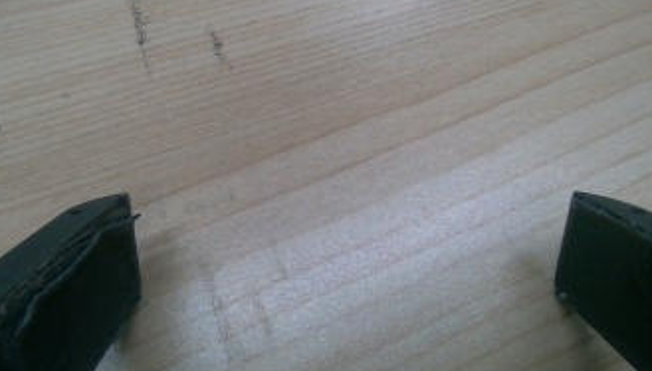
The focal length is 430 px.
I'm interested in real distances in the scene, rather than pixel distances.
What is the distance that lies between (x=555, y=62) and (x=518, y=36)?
13 millimetres

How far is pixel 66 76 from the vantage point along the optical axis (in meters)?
0.120

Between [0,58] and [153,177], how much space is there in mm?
66

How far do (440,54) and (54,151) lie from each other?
11.1 cm

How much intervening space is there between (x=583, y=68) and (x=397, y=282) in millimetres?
86

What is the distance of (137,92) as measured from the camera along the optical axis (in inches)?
4.66

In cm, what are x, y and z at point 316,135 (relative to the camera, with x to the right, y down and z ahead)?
(-0.3, -1.3, 11.4)

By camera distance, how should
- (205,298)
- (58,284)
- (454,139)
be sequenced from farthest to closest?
(454,139) > (205,298) > (58,284)

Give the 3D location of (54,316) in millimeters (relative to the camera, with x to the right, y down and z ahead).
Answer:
(-39, 19, 60)

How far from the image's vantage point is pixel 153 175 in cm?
10.7

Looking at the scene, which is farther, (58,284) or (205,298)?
(205,298)

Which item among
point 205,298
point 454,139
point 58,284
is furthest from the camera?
point 454,139

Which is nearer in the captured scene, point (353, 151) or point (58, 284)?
point (58, 284)

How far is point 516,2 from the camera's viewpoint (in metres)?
0.139

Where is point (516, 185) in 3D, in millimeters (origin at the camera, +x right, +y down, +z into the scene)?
(47, 0, 110)

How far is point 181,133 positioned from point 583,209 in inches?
3.65

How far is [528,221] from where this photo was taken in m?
0.106

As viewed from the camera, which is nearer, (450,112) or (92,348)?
(92,348)

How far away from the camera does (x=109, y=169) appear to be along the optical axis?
0.353 feet

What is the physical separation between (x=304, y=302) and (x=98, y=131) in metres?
0.071

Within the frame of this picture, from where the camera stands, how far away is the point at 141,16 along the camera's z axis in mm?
131

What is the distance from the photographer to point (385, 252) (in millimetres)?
101

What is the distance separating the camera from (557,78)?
126 millimetres
